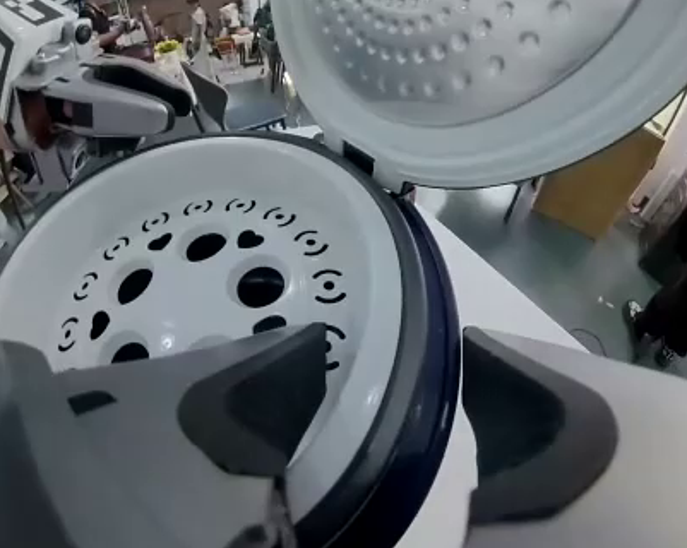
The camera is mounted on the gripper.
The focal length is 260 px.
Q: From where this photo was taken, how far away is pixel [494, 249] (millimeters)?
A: 1302 millimeters
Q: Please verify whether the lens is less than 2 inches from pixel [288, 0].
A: nope
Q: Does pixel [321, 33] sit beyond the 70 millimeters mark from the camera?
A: yep
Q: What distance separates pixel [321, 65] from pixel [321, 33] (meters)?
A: 0.022 meters
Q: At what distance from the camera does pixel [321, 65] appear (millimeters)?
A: 140 millimeters
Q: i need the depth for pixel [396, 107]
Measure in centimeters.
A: 11.6 centimeters
